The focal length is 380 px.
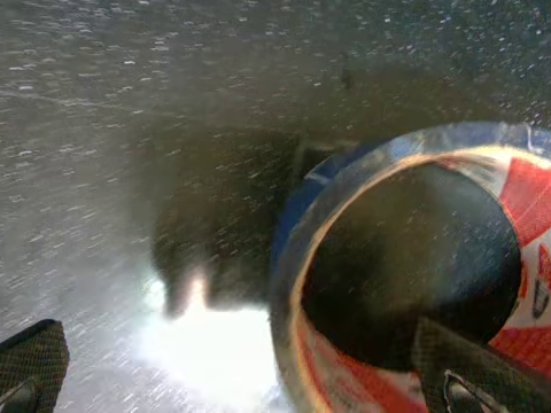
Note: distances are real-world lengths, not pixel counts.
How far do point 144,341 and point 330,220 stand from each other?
0.330 ft

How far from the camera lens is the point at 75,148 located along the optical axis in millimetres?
151

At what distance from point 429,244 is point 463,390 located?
0.071 metres

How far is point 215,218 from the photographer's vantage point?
14.5 centimetres

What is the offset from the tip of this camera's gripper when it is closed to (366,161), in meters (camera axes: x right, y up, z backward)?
(0.032, 0.042, -0.005)

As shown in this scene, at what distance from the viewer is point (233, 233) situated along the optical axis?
145 mm

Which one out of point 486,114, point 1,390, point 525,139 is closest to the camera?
point 1,390

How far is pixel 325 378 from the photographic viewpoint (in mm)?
117

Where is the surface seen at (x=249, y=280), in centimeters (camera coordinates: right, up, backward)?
(-1.0, -2.9, -14.7)

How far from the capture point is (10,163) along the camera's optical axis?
155mm

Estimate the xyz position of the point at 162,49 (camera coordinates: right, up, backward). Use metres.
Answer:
(-0.044, 0.061, -0.144)

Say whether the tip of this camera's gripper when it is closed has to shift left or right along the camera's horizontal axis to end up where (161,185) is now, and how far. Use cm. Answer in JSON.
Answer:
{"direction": "left", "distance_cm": 3.7}

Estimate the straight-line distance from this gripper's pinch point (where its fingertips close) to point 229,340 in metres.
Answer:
0.059

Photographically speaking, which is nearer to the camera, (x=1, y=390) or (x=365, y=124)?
(x=1, y=390)

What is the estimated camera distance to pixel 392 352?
0.141 m

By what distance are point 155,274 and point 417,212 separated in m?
0.103

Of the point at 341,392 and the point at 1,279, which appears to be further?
the point at 1,279

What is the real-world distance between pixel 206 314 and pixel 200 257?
0.024m

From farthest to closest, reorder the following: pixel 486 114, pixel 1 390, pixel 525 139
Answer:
pixel 486 114 > pixel 525 139 > pixel 1 390

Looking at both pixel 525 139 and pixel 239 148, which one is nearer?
pixel 525 139

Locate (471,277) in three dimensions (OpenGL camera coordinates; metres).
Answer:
(0.069, -0.025, -0.139)

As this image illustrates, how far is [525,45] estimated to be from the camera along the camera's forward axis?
132 millimetres

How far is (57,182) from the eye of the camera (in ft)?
0.503

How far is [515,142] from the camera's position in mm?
106

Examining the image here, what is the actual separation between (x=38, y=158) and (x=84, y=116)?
2.9cm

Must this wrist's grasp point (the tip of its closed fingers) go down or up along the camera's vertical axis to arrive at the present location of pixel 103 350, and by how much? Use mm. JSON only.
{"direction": "down", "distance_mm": 32}

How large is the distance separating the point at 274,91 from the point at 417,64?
50 millimetres
